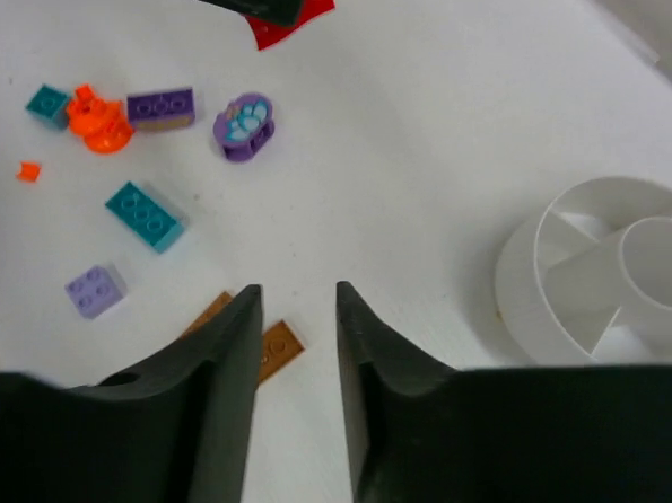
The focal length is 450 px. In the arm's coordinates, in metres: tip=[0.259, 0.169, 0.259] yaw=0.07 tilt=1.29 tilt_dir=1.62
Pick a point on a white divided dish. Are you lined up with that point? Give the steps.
White divided dish: at (585, 272)
Going straight down, the gripper lands at: (289, 375)
Offset right in the image: about 0.206 m
Offset up in the image: about 0.059 m
Image right, in the arm's axes = (cos(yaw), sin(yaw)) = (cos(0.07), sin(0.07)) = (0.998, 0.070)
Image up, in the arm's axes = (-sin(yaw), cos(yaw)) = (-0.070, 0.998)
Move = offset right * image right + offset up * image up = 0.206 * (0.998, 0.070) + 0.059 * (-0.070, 0.998) = (0.201, 0.073) m
New position = tip + move = (0.259, 0.169) + (0.201, 0.073) = (0.460, 0.242) m
Distance to move = sqrt(0.201^2 + 0.073^2) = 0.214 m
Lined up (within 0.02 m)? 0.214 >= 0.02, so no
